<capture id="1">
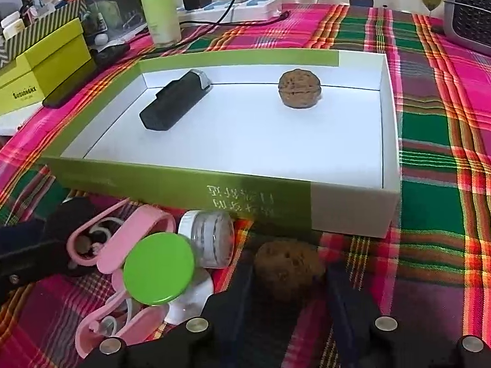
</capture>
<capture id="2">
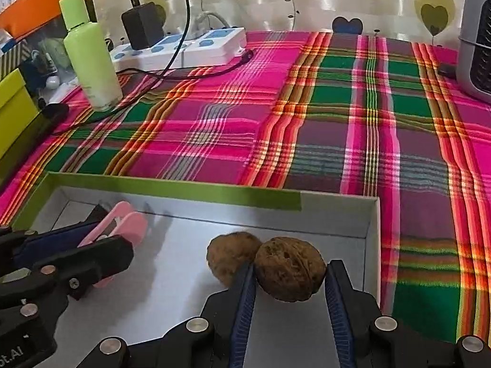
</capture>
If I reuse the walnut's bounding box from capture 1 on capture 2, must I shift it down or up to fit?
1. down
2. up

1

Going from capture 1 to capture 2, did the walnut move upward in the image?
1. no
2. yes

1

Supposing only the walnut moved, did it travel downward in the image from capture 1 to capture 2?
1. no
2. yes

2

